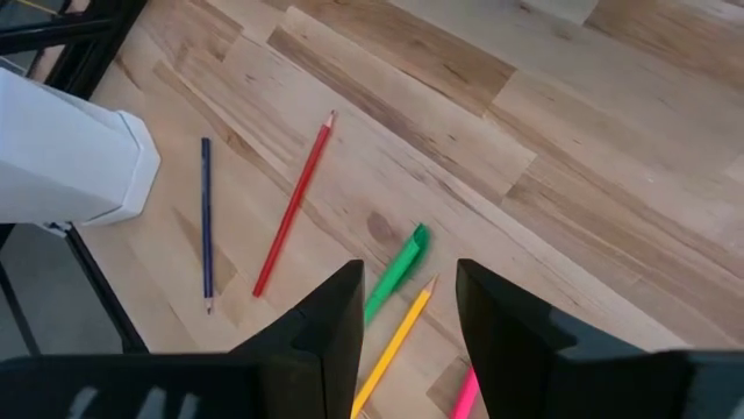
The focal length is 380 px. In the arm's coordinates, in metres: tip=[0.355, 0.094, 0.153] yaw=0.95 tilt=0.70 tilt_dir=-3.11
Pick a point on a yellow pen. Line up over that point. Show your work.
Yellow pen: at (414, 312)
Going straight down, the gripper lands at: (505, 278)
Offset right in the picture ≈ -0.063 m
Offset up in the picture ≈ -0.024 m
Picture right, in the arm's axes = (cos(yaw), sin(yaw)) = (cos(0.95), sin(0.95)) = (0.582, 0.813)
Picture up, in the arm's axes = (-sin(yaw), cos(yaw)) = (-0.813, 0.582)
Move = offset right × picture right + offset up × picture up = -0.063 × (0.582, 0.813) + (-0.024) × (-0.813, 0.582) = (-0.017, -0.065) m
Target = tip + move = (0.355, 0.094) + (-0.017, -0.065) = (0.338, 0.029) m
Distance to move = √((-0.017)² + (-0.065)²) = 0.067 m
Lined up before the move (within 0.02 m)? 0.067 ≥ 0.02, so no
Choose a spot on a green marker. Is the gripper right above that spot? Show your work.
Green marker: at (407, 261)
Going straight down, the gripper lands at: (505, 278)
Offset right in the picture ≈ -0.065 m
Offset up in the picture ≈ 0.011 m
Picture right, in the arm's axes = (cos(yaw), sin(yaw)) = (cos(0.95), sin(0.95)) = (0.582, 0.813)
Picture up, in the arm's axes = (-sin(yaw), cos(yaw)) = (-0.813, 0.582)
Move = offset right × picture right + offset up × picture up = -0.065 × (0.582, 0.813) + 0.011 × (-0.813, 0.582) = (-0.047, -0.046) m
Target = tip + move = (0.355, 0.094) + (-0.047, -0.046) = (0.308, 0.048) m
Distance to move = √((-0.047)² + (-0.046)²) = 0.066 m
Lined up (within 0.02 m)? 0.066 ≥ 0.02, so no
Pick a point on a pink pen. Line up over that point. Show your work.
Pink pen: at (469, 391)
Going straight down, the gripper lands at: (505, 278)
Offset right in the picture ≈ -0.026 m
Offset up in the picture ≈ -0.073 m
Picture right, in the arm's axes = (cos(yaw), sin(yaw)) = (cos(0.95), sin(0.95)) = (0.582, 0.813)
Picture up, in the arm's axes = (-sin(yaw), cos(yaw)) = (-0.813, 0.582)
Move = offset right × picture right + offset up × picture up = -0.026 × (0.582, 0.813) + (-0.073) × (-0.813, 0.582) = (0.044, -0.064) m
Target = tip + move = (0.355, 0.094) + (0.044, -0.064) = (0.399, 0.030) m
Distance to move = √(0.044² + (-0.064)²) = 0.078 m
Lined up before the move (within 0.02 m)? 0.078 ≥ 0.02, so no
